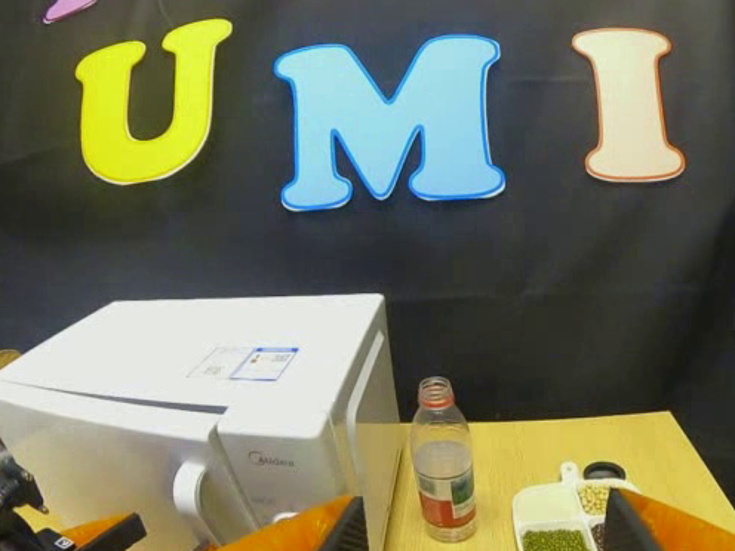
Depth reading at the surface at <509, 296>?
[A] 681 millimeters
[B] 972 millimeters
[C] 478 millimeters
A
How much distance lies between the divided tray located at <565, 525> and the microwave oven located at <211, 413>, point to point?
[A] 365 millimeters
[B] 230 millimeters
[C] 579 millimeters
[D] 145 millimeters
A
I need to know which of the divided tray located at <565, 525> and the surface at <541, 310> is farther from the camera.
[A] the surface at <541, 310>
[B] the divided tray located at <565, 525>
A
